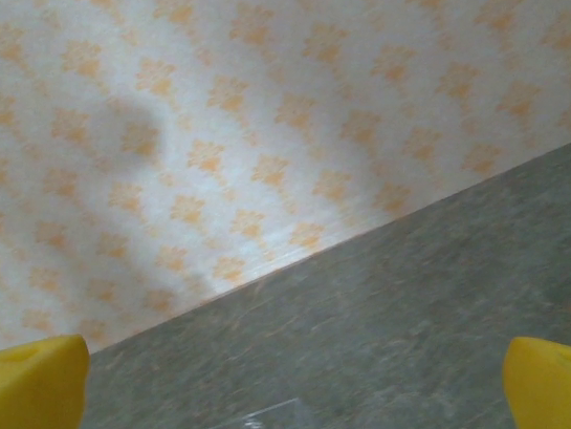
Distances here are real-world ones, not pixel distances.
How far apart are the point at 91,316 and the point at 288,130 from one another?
0.480 meters

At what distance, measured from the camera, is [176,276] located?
0.690 m

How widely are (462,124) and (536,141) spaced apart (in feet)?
0.387

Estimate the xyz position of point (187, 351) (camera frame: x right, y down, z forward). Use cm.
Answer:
(-14.7, 20.5, 62.0)

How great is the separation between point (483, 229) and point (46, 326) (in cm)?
73.8

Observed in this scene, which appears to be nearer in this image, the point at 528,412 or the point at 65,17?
the point at 528,412

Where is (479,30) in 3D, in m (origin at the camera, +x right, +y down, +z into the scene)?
(0.249, -0.236, 0.510)

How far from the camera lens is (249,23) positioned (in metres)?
0.506

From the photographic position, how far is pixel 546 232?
0.475m

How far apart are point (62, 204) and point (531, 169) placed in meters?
0.696

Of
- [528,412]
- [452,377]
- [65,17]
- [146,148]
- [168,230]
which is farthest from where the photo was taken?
[168,230]

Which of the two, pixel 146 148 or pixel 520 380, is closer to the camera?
pixel 520 380

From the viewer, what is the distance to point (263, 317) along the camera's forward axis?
1.967 feet

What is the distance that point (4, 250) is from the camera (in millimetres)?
664

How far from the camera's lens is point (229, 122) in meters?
0.567

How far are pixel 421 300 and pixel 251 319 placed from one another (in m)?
0.251

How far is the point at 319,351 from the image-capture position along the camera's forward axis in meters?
0.497

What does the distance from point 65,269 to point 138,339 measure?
16.9 centimetres

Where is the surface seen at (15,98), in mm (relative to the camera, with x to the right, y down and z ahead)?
(-362, -156, 549)

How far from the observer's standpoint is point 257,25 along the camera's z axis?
1.664 ft

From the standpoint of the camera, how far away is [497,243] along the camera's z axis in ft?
1.629

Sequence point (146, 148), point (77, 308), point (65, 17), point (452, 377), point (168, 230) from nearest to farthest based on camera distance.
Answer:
1. point (452, 377)
2. point (65, 17)
3. point (146, 148)
4. point (168, 230)
5. point (77, 308)

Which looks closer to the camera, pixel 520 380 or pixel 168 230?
pixel 520 380
